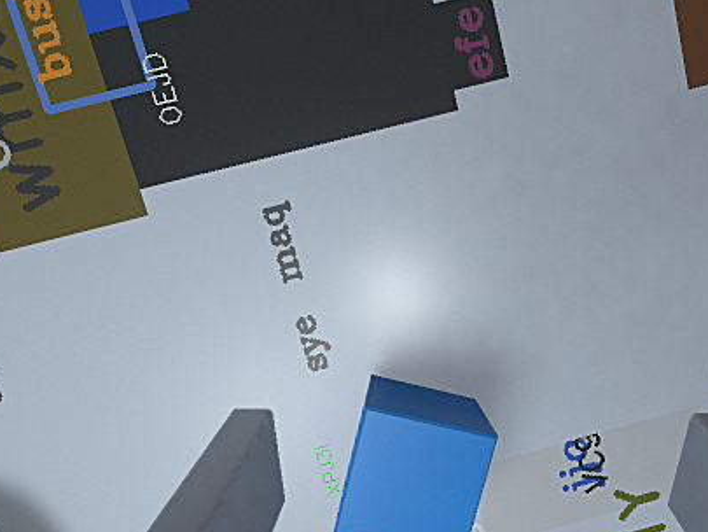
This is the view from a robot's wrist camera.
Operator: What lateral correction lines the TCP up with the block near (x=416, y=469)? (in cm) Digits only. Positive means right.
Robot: -1.4
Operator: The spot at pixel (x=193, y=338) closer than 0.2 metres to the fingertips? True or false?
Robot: true
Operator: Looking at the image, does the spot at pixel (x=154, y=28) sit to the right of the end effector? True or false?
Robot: false
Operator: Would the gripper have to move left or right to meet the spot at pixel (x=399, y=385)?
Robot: left
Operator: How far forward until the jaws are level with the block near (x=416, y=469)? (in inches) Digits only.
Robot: 2.0
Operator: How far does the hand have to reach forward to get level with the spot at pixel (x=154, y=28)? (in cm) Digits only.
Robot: 12.9
